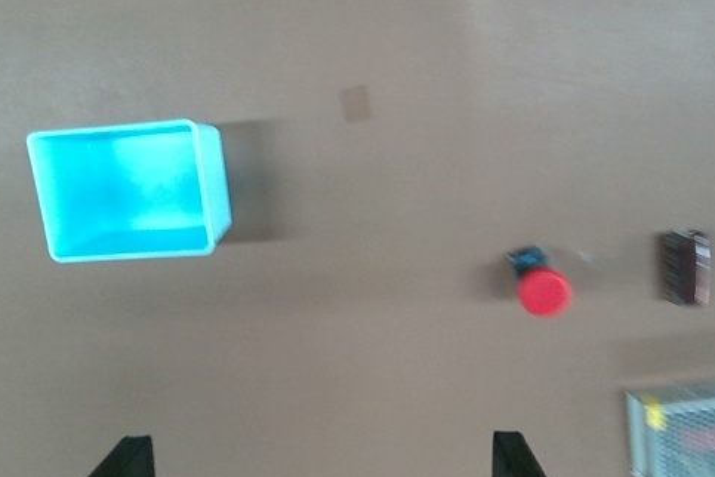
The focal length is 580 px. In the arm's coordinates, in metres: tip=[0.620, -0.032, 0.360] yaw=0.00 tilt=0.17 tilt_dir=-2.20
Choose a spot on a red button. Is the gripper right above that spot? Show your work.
Red button: pixel (544, 291)
Going straight down, the gripper lands at: (392, 207)
Error right in the picture: about 0.122 m
Error up in the picture: about -0.051 m
Picture right, in the arm's axes = (cos(yaw), sin(yaw)) = (cos(0.00), sin(0.00)) = (1.000, 0.000)
Picture up, in the arm's axes = (-sin(yaw), cos(yaw)) = (0.000, 1.000)
Move = error right * picture right + error up * picture up = 0.122 * (1.000, 0.000) + (-0.051) * (0.000, 1.000) = (0.122, -0.051) m
Target = tip + move = (0.620, -0.032) + (0.122, -0.051) = (0.742, -0.083) m
Length of the move = sqrt(0.122^2 + (-0.051)^2) = 0.132 m
Lined up (within 0.02 m)? 0.132 >= 0.02, so no
